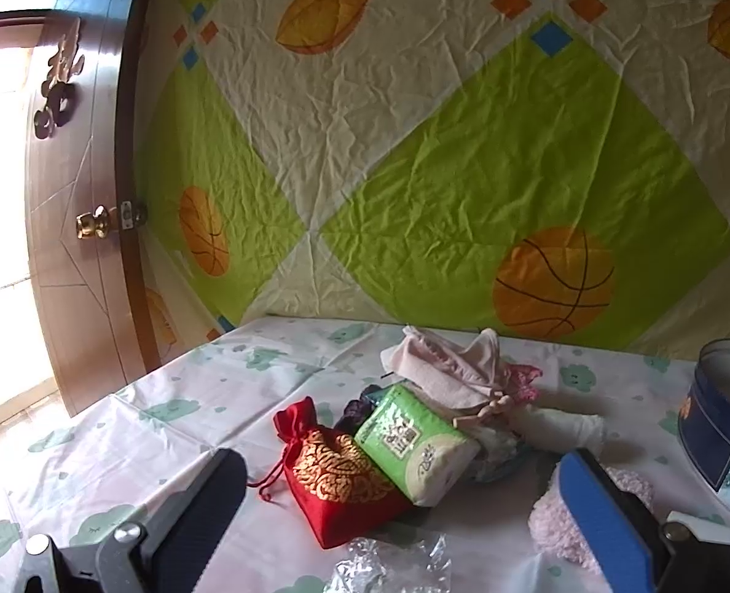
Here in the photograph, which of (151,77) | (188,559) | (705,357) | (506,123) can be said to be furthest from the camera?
(151,77)

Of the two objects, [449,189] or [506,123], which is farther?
[449,189]

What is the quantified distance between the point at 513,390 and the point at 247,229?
0.46 meters

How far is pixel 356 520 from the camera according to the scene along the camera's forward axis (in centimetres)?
18.1

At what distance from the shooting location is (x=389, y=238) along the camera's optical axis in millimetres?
465

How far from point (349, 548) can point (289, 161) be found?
0.47 m

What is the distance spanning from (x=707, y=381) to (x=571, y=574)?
189 mm

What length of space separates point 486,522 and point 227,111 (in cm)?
61.8

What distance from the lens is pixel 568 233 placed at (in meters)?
0.37

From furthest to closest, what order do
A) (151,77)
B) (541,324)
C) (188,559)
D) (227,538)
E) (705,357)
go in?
1. (151,77)
2. (541,324)
3. (705,357)
4. (227,538)
5. (188,559)

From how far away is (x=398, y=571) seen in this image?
0.15 metres

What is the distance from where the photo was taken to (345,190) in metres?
0.47

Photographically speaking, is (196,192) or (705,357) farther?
(196,192)

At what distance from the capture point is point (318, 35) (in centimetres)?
42.5

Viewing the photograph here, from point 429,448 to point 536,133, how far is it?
0.34 m

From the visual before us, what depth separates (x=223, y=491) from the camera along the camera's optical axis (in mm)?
88

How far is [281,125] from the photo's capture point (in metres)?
0.48

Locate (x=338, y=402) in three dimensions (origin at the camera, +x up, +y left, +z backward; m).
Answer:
(-0.097, 0.025, -0.339)

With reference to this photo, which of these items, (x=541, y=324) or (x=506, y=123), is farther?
(x=541, y=324)

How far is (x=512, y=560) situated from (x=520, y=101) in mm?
422

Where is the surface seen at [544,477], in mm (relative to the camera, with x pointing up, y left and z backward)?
(-124, -124, -218)

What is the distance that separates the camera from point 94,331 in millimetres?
739

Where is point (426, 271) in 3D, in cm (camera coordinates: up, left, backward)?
(3.1, -7.5, -45.7)
